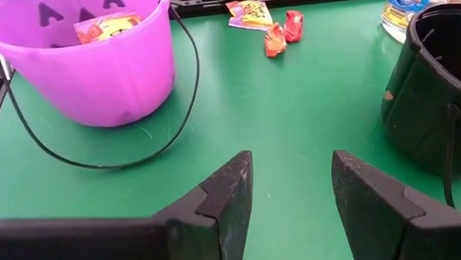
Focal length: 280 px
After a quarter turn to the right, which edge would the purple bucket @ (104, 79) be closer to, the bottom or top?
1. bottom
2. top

2. top

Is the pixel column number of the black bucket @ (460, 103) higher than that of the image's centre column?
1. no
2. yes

2. yes

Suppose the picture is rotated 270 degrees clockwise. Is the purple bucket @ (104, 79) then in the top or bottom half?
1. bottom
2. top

1. bottom

